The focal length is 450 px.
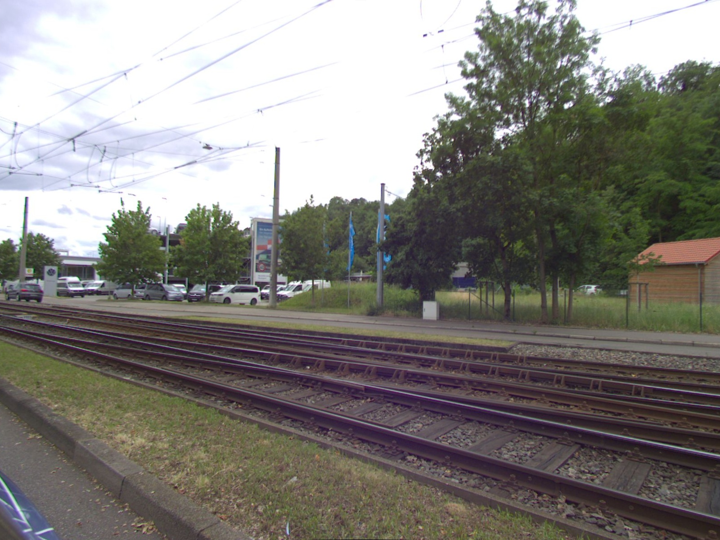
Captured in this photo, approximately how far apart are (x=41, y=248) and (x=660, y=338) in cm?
6607

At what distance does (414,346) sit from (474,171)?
379 inches

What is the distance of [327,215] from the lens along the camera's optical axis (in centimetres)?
3201

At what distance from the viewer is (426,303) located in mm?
23835

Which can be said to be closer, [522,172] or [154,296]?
[522,172]

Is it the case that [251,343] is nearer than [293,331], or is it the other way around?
[251,343]

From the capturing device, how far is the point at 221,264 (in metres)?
36.2

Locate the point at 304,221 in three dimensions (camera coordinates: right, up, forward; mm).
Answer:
(-3634, 3073, 29448)

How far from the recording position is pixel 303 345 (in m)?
11.6

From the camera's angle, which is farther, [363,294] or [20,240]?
[20,240]

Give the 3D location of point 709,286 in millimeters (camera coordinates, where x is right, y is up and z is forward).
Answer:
(22399, -1065, 28589)

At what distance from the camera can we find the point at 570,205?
60.3ft

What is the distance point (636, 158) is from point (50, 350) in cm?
2286

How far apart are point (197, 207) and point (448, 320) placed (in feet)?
83.2

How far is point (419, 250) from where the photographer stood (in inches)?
1087

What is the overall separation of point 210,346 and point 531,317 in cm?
1618

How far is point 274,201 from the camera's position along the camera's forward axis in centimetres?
3192

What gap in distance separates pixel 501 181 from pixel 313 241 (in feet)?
49.2

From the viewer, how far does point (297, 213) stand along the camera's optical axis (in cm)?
3216

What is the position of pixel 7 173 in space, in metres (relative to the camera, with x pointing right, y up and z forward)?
(-13.65, 3.62, 17.52)

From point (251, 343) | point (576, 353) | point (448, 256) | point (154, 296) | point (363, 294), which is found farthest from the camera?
point (154, 296)

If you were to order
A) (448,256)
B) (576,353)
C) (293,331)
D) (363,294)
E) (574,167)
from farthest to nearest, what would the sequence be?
(363,294) → (448,256) → (574,167) → (293,331) → (576,353)

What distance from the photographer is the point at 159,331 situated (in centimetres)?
1516
